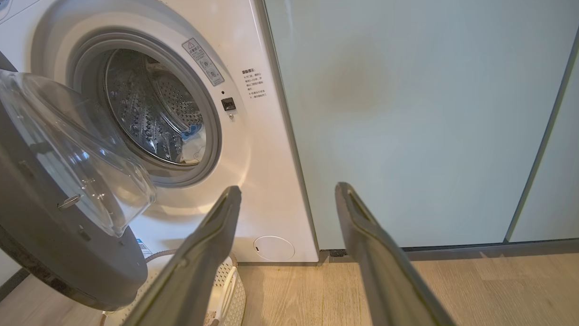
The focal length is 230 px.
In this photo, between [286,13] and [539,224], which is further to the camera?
[539,224]

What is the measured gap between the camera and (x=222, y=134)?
461mm

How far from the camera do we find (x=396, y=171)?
0.434 meters

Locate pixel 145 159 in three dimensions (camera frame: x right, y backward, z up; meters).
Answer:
(-0.368, -0.584, 0.008)

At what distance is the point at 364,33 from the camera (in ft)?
1.049

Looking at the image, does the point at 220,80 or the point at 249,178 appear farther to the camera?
the point at 249,178

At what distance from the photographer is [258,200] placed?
1.710 feet

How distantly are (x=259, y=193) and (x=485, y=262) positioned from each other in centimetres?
58.4

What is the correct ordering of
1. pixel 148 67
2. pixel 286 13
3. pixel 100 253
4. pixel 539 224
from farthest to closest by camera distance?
pixel 148 67 > pixel 539 224 > pixel 286 13 > pixel 100 253

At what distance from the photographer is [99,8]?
1.147 feet

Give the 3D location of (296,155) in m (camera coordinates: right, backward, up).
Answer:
(0.013, -0.454, 0.013)

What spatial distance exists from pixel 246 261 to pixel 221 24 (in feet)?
1.935

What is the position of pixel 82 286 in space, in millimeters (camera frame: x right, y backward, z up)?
(-220, -235, -132)

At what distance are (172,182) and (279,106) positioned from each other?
0.345 meters

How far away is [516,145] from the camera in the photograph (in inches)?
14.91

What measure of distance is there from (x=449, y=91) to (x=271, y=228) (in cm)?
45.2

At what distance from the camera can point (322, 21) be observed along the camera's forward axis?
0.317 m

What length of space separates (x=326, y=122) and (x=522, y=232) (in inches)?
19.52

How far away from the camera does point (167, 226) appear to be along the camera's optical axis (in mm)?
628

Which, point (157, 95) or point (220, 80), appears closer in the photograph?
point (220, 80)

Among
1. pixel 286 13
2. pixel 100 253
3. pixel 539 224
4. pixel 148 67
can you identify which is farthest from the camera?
pixel 148 67

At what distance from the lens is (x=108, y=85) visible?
1.695 feet

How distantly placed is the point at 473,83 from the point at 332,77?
21.1 cm
